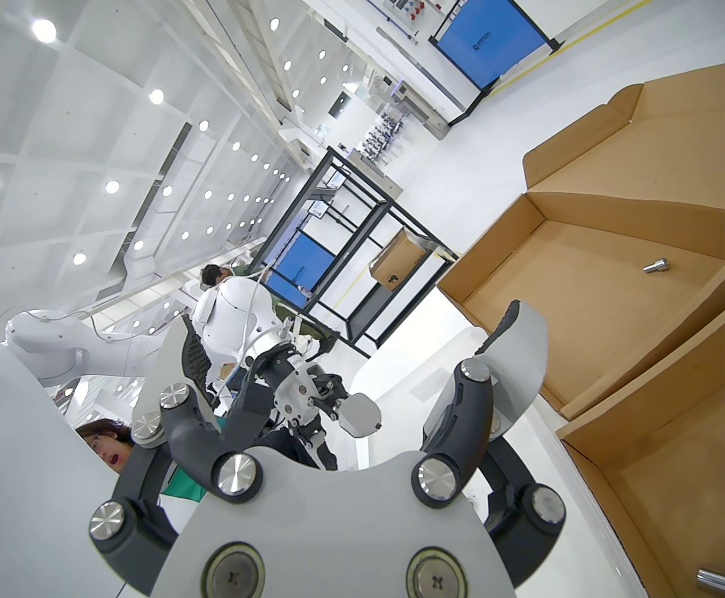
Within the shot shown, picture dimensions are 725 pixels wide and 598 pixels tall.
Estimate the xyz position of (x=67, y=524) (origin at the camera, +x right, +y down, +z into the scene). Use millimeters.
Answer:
(-401, 329, 370)

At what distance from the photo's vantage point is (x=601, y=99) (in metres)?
1.43

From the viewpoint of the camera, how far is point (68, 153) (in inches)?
109.38

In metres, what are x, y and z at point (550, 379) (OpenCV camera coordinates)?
(0.240, 0.093, 0.301)

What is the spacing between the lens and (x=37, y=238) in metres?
3.00

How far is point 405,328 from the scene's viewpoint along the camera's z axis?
24.94 inches

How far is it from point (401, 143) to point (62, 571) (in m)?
5.77

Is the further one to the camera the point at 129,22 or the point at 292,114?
the point at 292,114

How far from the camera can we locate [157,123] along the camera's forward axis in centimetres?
348.8

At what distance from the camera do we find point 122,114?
302.5 centimetres

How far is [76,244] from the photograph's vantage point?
3.52 meters

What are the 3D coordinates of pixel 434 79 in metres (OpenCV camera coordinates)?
(1.334, -3.178, 3.717)

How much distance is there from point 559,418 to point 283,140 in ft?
20.92

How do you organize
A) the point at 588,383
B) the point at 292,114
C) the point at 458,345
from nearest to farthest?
1. the point at 588,383
2. the point at 458,345
3. the point at 292,114

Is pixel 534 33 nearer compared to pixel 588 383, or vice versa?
pixel 588 383

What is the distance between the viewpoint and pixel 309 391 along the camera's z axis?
0.32 m

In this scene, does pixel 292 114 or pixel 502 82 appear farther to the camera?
pixel 292 114

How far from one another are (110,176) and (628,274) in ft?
15.60

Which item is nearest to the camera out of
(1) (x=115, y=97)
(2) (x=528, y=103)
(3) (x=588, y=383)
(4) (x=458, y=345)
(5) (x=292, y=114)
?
(3) (x=588, y=383)

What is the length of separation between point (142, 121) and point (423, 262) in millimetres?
4027

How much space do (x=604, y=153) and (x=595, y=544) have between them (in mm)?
495

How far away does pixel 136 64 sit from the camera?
2.79 metres

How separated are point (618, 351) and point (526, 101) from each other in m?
3.20
